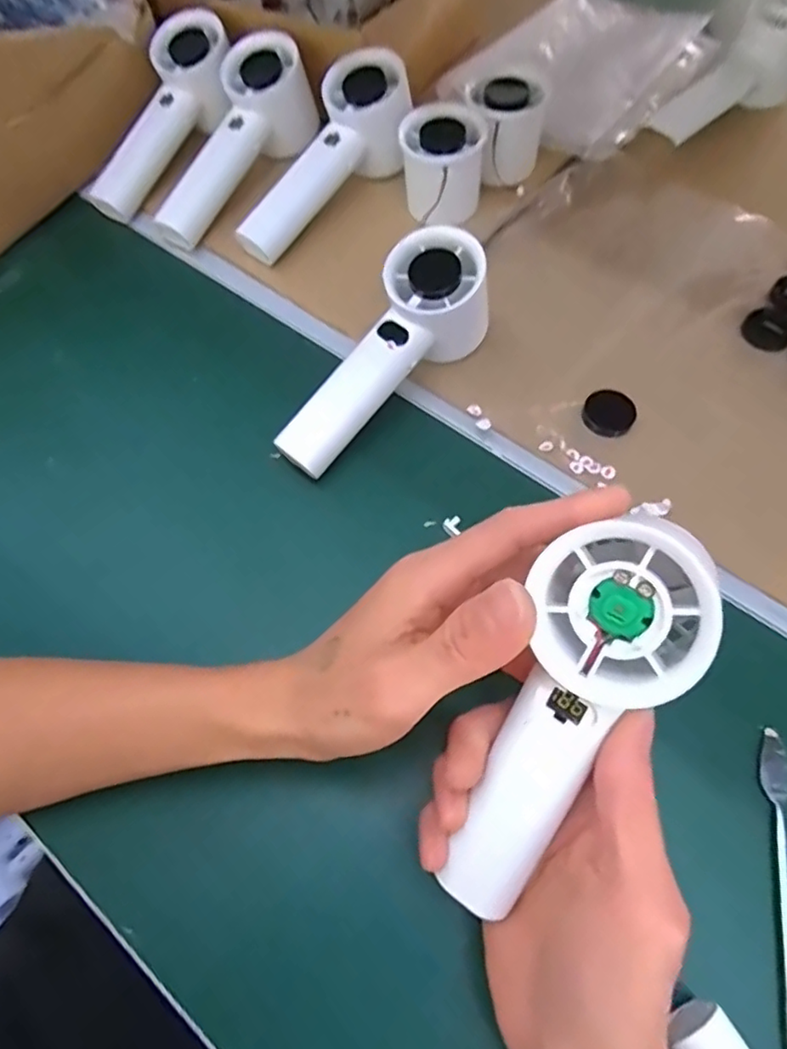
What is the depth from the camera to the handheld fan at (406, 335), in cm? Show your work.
Edge pixels: (468, 233), (314, 480)
Physical size parallel to the image plane ≈ 17.2 cm
Apparent size = sqrt((468 - 314)^2 + (480 - 233)^2) = 291 px
Focal length ≈ 620 px
Depth = focal length * physical size / apparent size = 620 * 17.2 / 291 = 36.6 cm
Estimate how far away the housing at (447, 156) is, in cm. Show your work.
Edge pixels: (440, 101), (439, 225)
Physical size parallel to the image plane ≈ 8.2 cm
Apparent size = sqrt((440 - 439)^2 + (225 - 101)^2) = 124 px
Depth = focal length * physical size / apparent size = 620 * 8.2 / 124 = 41.0 cm
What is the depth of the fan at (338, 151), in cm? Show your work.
Edge pixels: (392, 50), (268, 265)
Physical size parallel to the image plane ≈ 17.4 cm
Apparent size = sqrt((392 - 268)^2 + (265 - 50)^2) = 248 px
Depth = focal length * physical size / apparent size = 620 * 17.4 / 248 = 43.5 cm
